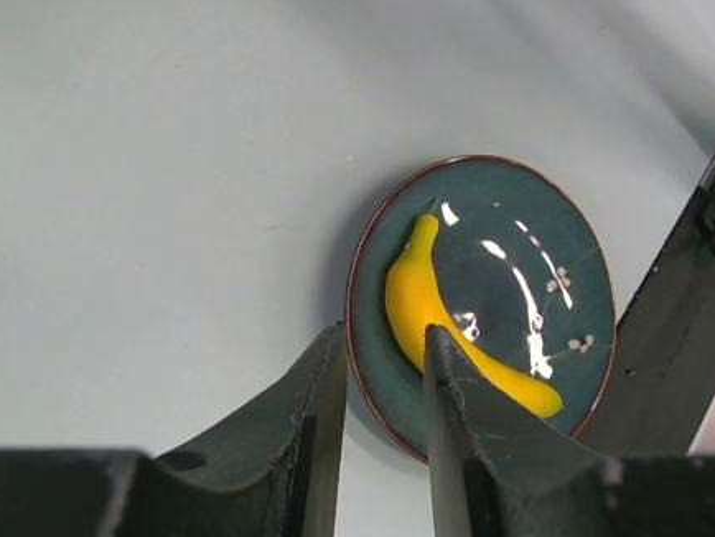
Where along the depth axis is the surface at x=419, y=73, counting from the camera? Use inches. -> 17.8
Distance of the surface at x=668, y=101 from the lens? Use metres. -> 0.557
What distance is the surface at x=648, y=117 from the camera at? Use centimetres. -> 54.4
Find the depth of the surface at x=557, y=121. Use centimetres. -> 50.1
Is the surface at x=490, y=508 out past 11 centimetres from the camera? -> No
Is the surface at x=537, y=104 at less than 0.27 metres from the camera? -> No
